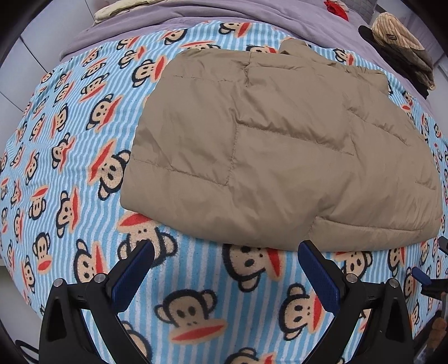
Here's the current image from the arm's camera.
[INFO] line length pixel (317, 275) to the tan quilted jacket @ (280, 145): 0.107 m
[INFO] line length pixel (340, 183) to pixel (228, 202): 0.102 m
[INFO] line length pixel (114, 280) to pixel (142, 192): 0.112 m
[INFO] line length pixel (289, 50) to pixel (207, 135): 0.225 m
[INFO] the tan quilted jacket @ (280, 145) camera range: 0.141 m
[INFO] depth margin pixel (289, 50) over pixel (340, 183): 0.073 m
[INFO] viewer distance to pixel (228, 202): 0.149 m
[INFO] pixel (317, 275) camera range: 0.079 m
